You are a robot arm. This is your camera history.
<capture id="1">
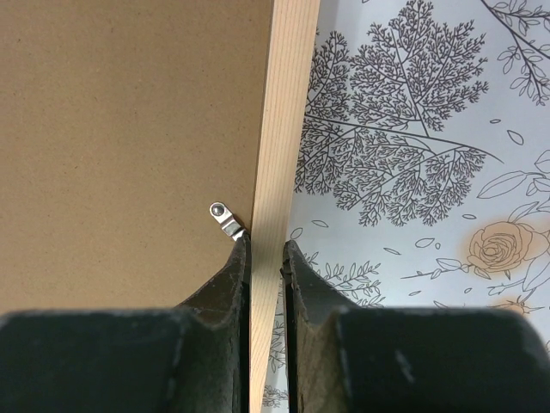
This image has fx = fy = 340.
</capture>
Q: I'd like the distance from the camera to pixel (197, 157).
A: Roughly 14.6 centimetres.
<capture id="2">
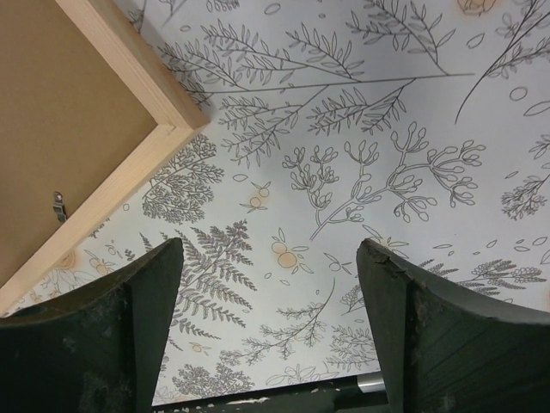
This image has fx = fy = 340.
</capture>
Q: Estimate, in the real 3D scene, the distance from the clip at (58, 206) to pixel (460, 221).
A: Roughly 25.9 centimetres.
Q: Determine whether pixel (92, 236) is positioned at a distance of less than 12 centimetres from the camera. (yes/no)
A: No.
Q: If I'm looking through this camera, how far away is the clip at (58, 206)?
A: Roughly 23.7 centimetres.
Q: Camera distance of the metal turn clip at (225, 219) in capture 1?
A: Roughly 15.7 centimetres.
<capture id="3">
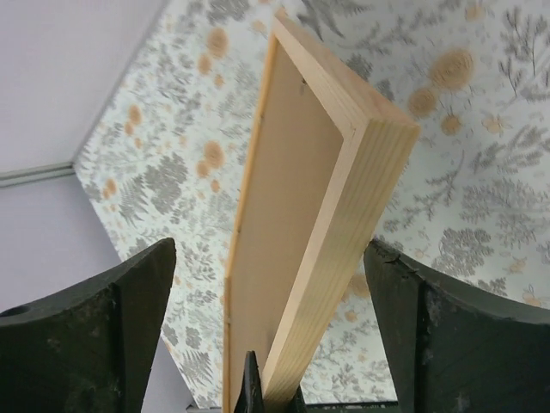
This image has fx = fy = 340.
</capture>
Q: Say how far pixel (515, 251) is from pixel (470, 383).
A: Roughly 35.1 centimetres.
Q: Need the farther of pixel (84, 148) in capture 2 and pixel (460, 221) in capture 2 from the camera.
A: Pixel (84, 148) in capture 2.
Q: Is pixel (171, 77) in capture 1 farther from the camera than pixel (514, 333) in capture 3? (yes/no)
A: Yes.
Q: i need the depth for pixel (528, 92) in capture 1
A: Roughly 13.0 centimetres.
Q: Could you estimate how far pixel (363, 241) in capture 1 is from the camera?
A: Roughly 15.9 centimetres.
